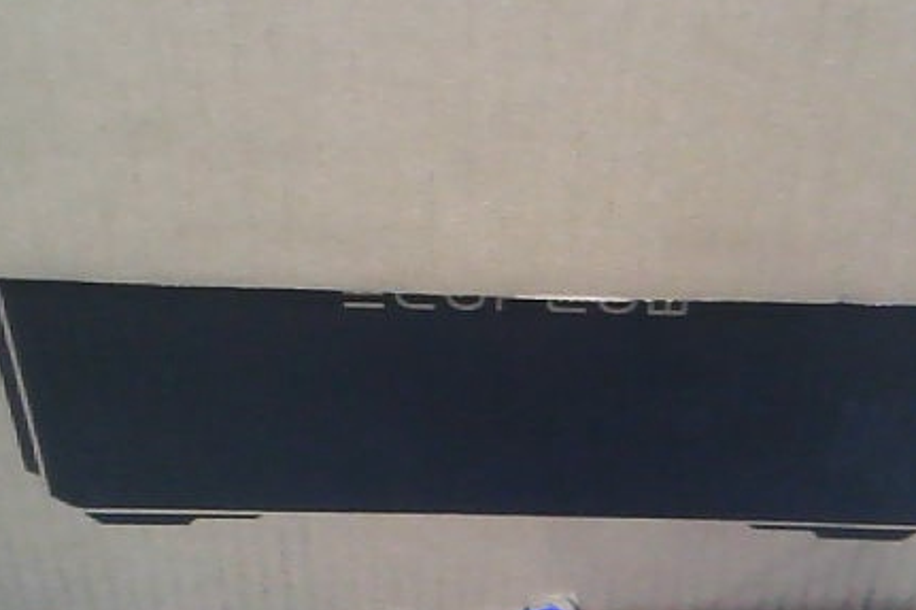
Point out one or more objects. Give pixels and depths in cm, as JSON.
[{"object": "brown cardboard box", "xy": [188, 292], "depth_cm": 25.0}]
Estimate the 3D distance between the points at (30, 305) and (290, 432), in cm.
6.9
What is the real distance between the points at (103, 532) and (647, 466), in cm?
15.0
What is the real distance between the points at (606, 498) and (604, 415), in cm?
2.7
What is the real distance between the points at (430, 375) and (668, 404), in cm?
6.1
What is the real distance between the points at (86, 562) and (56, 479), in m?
0.029
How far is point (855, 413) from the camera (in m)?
0.271
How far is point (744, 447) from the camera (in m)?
0.275
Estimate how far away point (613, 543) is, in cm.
29.2
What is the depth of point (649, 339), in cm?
25.8
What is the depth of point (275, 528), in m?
0.286
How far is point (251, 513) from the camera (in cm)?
28.4
